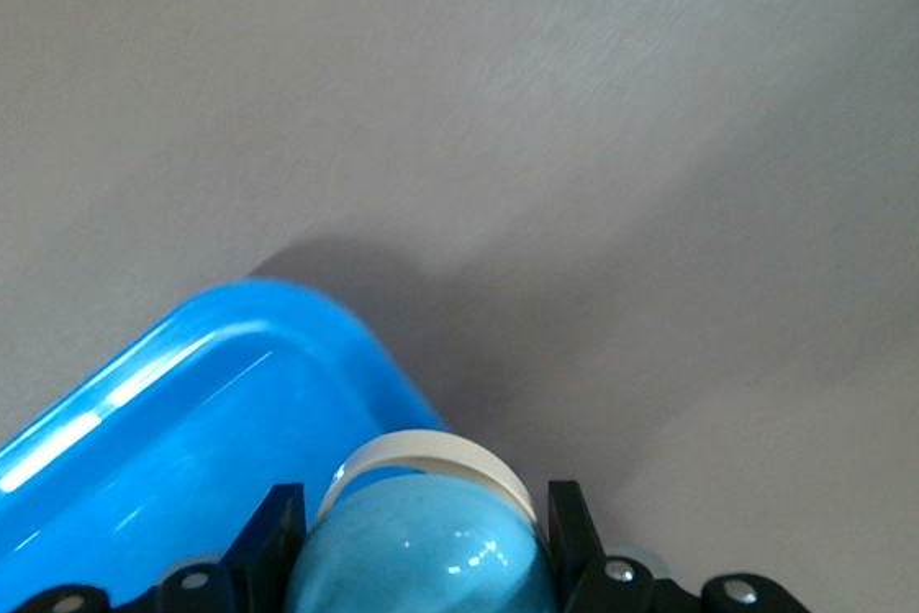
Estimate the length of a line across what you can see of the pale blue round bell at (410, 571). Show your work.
Actual span ≈ 5.2 cm
Opposite edges: (294, 571), (551, 571)
Span in the image = 551 - 294 = 257 px
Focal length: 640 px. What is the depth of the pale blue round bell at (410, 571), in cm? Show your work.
Depth = focal length · actual span / span in the image = 640 · 5.2 / 257 = 12.9 cm
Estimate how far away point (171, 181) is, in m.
0.186
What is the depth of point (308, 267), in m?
0.190
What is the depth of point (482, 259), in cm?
18.9
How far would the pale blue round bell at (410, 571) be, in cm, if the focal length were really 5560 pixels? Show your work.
Depth = focal length · actual span / span in the image = 5560 · 5.2 / 257 = 112.5 cm
